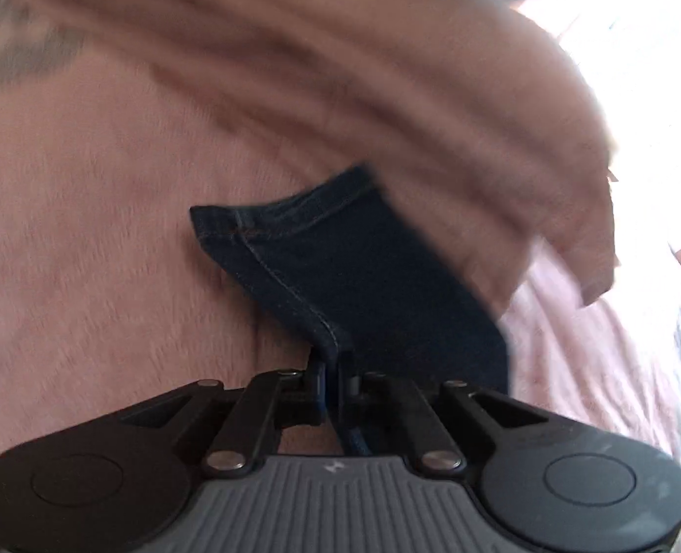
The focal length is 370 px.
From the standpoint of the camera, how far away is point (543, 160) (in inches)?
8.47

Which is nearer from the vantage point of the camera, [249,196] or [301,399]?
[301,399]

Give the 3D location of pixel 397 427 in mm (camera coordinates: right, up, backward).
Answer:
(13, -34, -77)

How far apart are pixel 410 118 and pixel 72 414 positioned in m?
0.267

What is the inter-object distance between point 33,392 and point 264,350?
125 mm

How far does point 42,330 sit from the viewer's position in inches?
5.50

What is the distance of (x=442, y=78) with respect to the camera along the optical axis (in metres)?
0.217

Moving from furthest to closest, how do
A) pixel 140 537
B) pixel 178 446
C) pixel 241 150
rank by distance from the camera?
pixel 241 150 → pixel 178 446 → pixel 140 537

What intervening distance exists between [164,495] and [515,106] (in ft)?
0.872

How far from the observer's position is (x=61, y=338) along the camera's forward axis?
0.471 feet

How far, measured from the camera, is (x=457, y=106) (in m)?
0.221

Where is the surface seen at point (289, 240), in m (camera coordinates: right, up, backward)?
(-0.030, 0.021, -0.213)

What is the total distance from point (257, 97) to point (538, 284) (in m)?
0.316

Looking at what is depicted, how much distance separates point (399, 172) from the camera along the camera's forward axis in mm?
252

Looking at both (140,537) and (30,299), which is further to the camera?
(30,299)

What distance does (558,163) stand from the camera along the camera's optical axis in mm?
213

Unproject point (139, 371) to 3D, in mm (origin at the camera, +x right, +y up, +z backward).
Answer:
(-96, -46, -156)

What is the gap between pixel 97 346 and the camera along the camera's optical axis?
0.497 ft

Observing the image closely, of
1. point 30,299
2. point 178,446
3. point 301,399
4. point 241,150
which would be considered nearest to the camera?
point 178,446

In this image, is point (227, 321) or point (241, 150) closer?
point (227, 321)

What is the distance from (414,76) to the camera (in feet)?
0.725

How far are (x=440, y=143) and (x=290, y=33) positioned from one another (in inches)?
5.43

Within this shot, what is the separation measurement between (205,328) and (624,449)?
18.1cm
